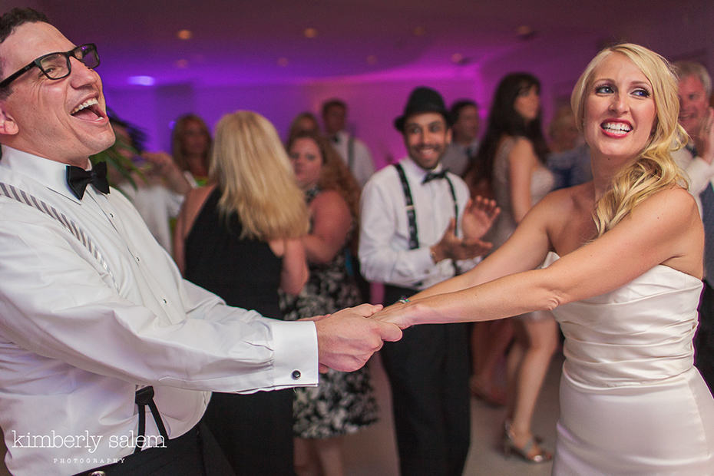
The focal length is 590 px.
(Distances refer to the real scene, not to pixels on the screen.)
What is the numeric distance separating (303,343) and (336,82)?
10.1 meters

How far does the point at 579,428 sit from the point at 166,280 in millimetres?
1115

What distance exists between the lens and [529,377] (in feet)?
9.88

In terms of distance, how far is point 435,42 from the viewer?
7727mm

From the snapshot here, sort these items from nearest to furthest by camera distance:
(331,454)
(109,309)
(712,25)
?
1. (109,309)
2. (331,454)
3. (712,25)

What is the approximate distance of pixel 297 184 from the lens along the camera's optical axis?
2775 millimetres

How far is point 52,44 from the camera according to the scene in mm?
1282

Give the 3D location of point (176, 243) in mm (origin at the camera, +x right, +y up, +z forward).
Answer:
(-787, -25, 2578)

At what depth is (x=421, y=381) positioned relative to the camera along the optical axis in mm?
2416

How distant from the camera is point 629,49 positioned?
1521mm

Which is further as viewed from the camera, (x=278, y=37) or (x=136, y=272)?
(x=278, y=37)

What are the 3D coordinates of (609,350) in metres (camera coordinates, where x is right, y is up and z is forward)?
(0.62, -0.28, 1.46)

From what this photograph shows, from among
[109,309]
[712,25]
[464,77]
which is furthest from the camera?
[464,77]

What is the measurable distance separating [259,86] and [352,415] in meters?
8.75

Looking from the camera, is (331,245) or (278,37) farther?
(278,37)

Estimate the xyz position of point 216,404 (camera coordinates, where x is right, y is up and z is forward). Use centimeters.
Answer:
(-51, -61, 215)

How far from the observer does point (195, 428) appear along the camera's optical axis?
4.60ft

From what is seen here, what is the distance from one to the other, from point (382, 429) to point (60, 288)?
2.69 m

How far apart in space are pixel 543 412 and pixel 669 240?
2.35 meters

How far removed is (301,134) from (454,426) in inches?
64.9

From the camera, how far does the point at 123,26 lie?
234 inches

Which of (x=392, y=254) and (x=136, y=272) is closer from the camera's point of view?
(x=136, y=272)

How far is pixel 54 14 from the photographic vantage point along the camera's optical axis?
3.11 metres
